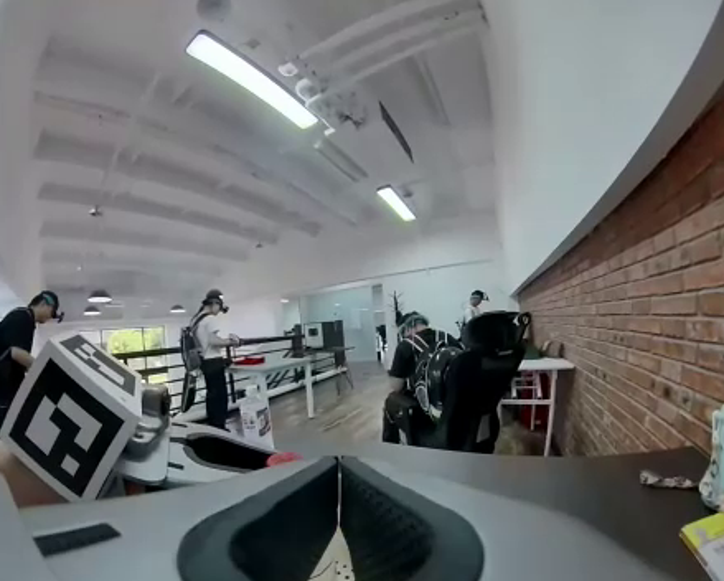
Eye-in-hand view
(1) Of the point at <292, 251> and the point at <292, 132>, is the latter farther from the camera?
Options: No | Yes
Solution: No
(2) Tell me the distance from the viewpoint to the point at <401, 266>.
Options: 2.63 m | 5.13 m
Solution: 5.13 m
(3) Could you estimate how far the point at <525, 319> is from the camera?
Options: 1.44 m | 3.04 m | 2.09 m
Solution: 3.04 m
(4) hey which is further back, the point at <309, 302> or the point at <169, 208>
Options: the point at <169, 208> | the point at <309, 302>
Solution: the point at <309, 302>
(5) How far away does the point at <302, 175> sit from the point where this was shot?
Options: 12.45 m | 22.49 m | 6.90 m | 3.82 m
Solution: 3.82 m
